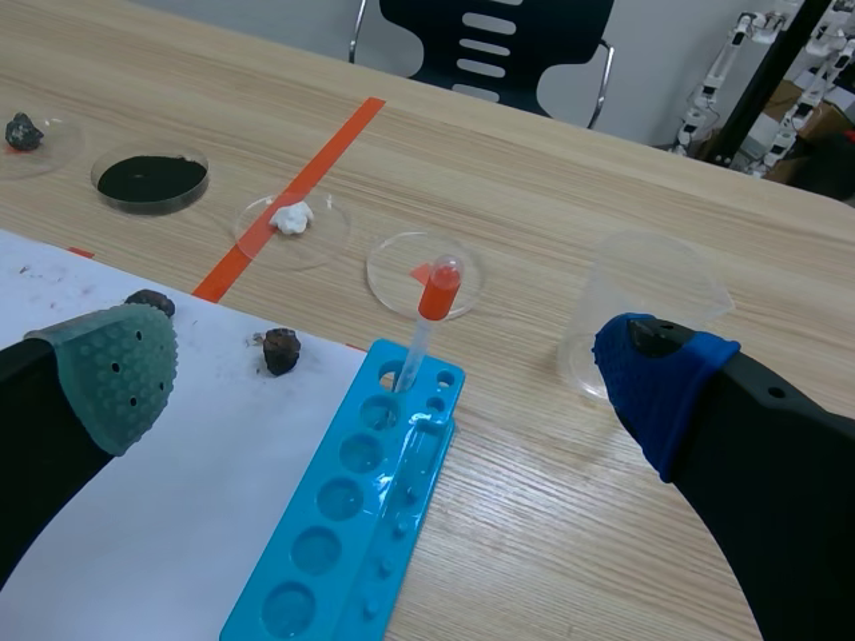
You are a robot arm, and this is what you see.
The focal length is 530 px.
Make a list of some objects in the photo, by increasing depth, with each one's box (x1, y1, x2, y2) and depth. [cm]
blue test tube rack: [220, 341, 465, 641]; 20.5 cm
white paper sheet: [0, 231, 363, 641]; 26.4 cm
dark brown rock: [262, 329, 301, 377]; 32.5 cm
clear plastic beaker: [558, 231, 733, 399]; 32.8 cm
dark brown rock: [124, 290, 175, 318]; 33.7 cm
clear petri dish: [366, 232, 485, 319]; 40.9 cm
white chunk: [270, 202, 314, 235]; 41.1 cm
clear petri dish: [234, 192, 350, 270]; 42.0 cm
black powder: [98, 156, 207, 203]; 42.9 cm
clear petri dish: [91, 140, 210, 215]; 43.5 cm
clear petri dish: [0, 100, 84, 180]; 45.4 cm
black chair: [379, 0, 615, 128]; 111.4 cm
cardboard box: [764, 81, 852, 143]; 174.9 cm
cardboard box: [764, 158, 807, 184]; 192.9 cm

